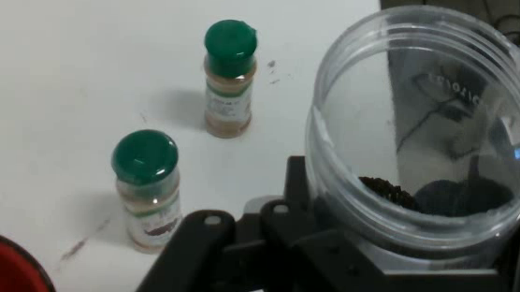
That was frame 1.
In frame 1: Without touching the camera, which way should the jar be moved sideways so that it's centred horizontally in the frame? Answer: Right.
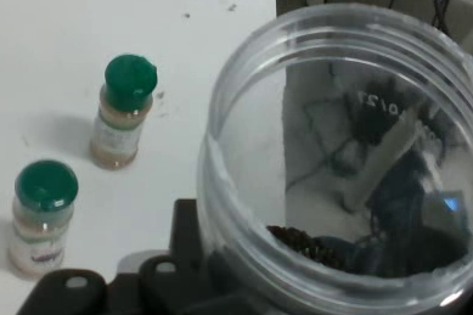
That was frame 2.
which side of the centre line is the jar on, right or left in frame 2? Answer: Left.
